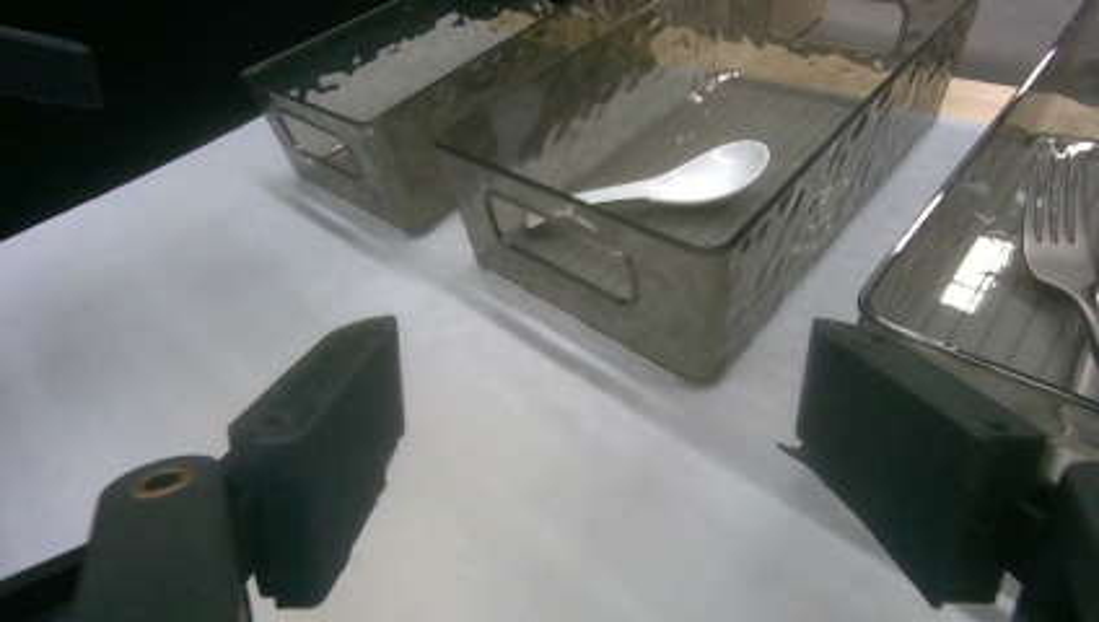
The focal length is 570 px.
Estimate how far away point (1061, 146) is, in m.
0.303
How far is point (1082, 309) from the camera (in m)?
0.222
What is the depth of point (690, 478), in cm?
21.0
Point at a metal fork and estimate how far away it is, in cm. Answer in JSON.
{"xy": [1056, 216], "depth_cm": 26.7}
